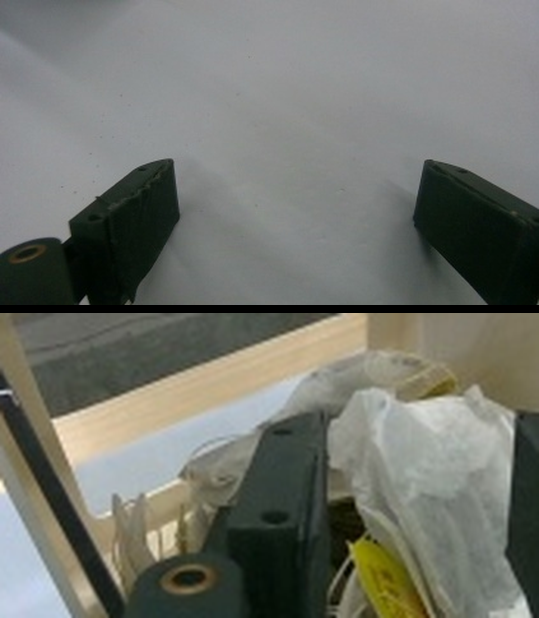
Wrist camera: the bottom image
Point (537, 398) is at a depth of 0.185 m.
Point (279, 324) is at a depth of 1.758 m.
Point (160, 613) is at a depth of 0.064 m.
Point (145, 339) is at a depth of 1.744 m.
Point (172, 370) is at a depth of 1.647 m.
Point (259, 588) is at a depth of 0.075 m.
